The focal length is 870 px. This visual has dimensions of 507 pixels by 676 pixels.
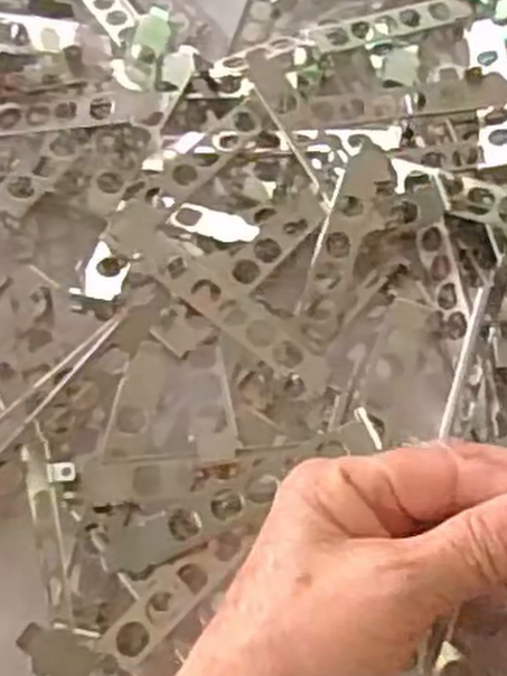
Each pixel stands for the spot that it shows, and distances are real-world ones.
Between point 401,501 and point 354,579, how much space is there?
0.121 ft

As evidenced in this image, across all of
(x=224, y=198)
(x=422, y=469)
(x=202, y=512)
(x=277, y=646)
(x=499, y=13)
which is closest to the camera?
(x=277, y=646)

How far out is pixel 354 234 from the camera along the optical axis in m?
0.41

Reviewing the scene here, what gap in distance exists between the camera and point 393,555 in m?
0.26

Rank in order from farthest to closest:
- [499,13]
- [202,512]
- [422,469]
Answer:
[499,13], [202,512], [422,469]

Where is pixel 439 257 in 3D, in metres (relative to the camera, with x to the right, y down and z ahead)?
(0.091, -0.039, 0.422)

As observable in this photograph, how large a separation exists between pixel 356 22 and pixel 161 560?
309mm

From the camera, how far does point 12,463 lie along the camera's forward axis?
36.8 centimetres

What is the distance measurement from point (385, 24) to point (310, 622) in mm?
352

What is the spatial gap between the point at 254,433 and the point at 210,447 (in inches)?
1.11

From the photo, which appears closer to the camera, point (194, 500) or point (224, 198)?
point (194, 500)

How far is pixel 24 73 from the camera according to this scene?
44.7cm

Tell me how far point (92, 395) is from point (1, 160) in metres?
0.14

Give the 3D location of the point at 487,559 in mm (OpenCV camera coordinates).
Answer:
(72, 68, 267)

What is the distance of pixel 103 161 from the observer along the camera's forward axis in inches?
16.92

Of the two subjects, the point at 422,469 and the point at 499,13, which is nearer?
the point at 422,469

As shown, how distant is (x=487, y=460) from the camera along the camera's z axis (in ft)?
0.95

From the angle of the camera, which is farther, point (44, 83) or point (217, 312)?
point (44, 83)

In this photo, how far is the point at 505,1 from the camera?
0.48 metres

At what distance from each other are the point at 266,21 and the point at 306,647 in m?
0.36

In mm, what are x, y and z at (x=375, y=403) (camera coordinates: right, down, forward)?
(55, 29, 391)

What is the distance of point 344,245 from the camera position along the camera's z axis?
0.41 meters

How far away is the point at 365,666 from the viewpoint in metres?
0.26
